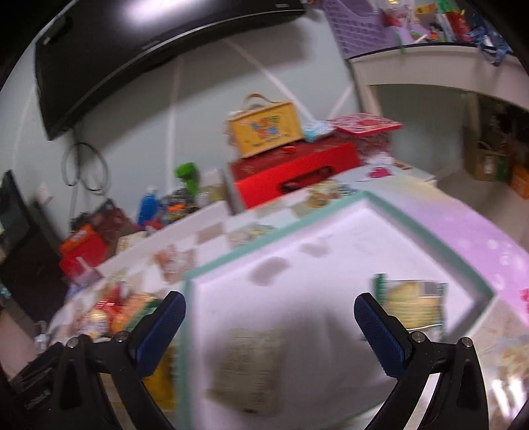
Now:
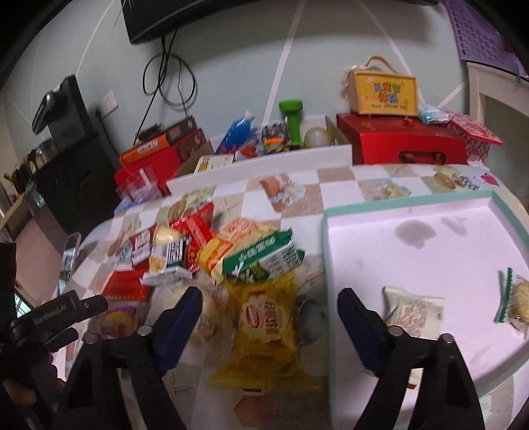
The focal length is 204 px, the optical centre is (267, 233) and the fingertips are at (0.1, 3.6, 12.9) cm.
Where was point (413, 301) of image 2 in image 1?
[245, 340]
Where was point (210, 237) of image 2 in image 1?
[118, 312]
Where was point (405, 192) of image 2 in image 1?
[268, 229]
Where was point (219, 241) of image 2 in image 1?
[123, 315]
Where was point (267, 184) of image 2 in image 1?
[160, 257]
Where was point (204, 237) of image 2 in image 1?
[115, 313]
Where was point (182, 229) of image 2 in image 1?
[103, 308]
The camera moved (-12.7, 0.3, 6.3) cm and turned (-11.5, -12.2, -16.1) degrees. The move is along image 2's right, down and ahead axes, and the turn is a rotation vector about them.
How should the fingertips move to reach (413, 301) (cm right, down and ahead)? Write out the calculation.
In image 1: (245, 340)
Lens distortion: too large to triangulate
Estimated depth ≈ 13.5 cm
Right of the camera ≈ 12.5 cm
Down from the camera ≈ 5.8 cm
Offset = (right, down, depth) − fingertips = (12.5, 5.8, 13.5) − (0.1, 3.6, 12.9) = (12.4, 2.2, 0.6) cm
Between the fingers? no
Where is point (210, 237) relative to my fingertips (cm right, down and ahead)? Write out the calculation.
In image 1: (118, 312)
Lens distortion: too large to triangulate
Estimated depth ≈ 24.1 cm
Right of the camera ≈ -6.9 cm
Down from the camera ≈ 0.5 cm
Offset = (right, down, depth) − fingertips = (-6.9, 0.5, 24.1) − (0.1, 3.6, 12.9) = (-7.0, -3.1, 11.2) cm
Between the fingers? no
